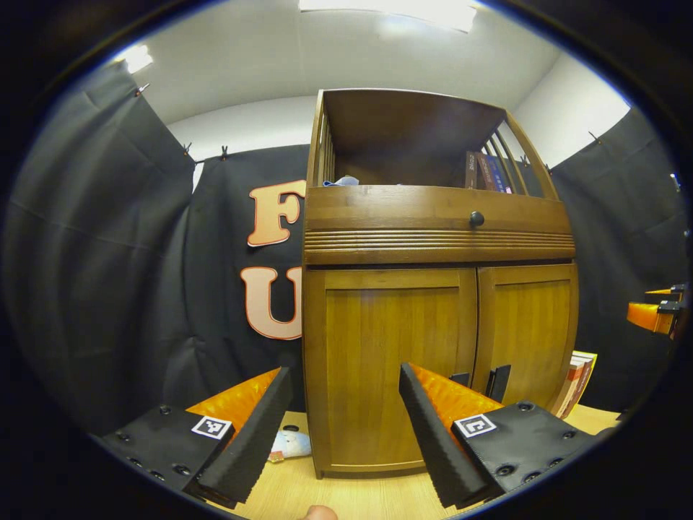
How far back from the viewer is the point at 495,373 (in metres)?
0.27

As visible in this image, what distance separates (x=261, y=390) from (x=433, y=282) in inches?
11.76

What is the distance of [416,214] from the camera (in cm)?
35.1

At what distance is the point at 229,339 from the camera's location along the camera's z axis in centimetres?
82.2

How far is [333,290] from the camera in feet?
1.11

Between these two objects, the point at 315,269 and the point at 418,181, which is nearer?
the point at 315,269

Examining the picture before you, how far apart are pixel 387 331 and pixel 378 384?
0.334ft

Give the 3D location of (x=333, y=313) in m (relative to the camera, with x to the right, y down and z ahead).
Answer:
(-0.020, 0.089, 0.334)

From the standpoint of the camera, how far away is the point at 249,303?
0.82 m

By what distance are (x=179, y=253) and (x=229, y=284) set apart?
265 millimetres

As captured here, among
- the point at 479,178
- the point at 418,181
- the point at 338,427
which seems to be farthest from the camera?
the point at 418,181

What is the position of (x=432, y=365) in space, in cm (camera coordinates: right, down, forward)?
(14.0, 19.2, 31.7)

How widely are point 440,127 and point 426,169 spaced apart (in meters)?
0.21

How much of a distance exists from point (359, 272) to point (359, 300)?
4.8 cm

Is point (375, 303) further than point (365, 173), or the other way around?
point (365, 173)

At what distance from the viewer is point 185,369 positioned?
639 millimetres

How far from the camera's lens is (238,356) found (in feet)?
2.67

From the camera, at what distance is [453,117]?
1.830 feet

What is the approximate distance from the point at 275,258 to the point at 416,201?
2.094 ft

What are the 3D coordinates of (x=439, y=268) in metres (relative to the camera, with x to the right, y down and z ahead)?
(0.146, 0.014, 0.340)

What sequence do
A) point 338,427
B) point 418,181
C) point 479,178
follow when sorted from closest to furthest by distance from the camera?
point 338,427
point 479,178
point 418,181

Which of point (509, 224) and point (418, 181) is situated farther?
point (418, 181)

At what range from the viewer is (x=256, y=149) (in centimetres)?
103.1
